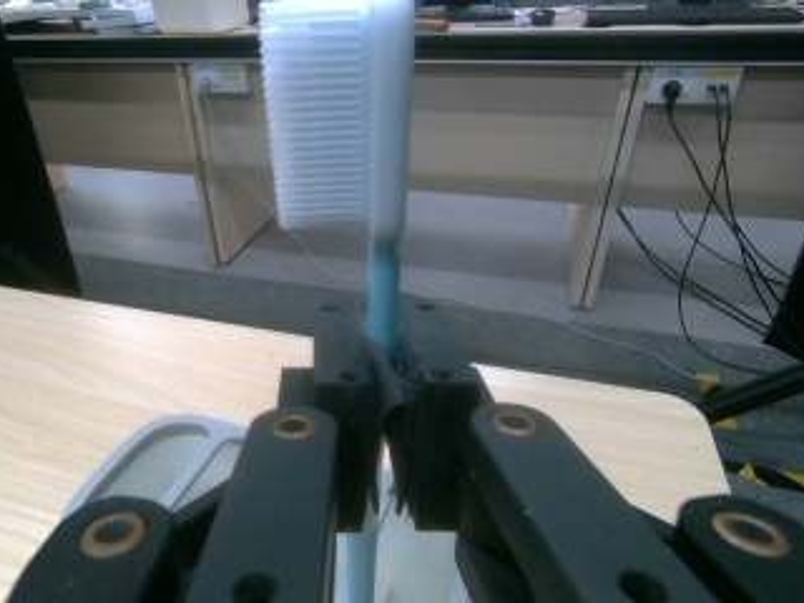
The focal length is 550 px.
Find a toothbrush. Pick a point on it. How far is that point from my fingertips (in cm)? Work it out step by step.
Where the fingertips would meet: pixel (366, 333), depth ≈ 11.2 cm
Toothbrush: pixel (337, 43), depth ≈ 7.7 cm
Forward = object depth − fingertip depth = 7.7 − 11.2 = -3.5 cm
Right of the fingertips ≈ -0.7 cm
Down from the fingertips ≈ -4.3 cm
Total distance = √(forward² + right² + down²) = √((-3.5)² + (-0.7)² + (-4.3)²) = 5.6 cm
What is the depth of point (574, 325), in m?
1.56
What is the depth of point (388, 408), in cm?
8.2
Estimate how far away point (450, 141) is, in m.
1.49
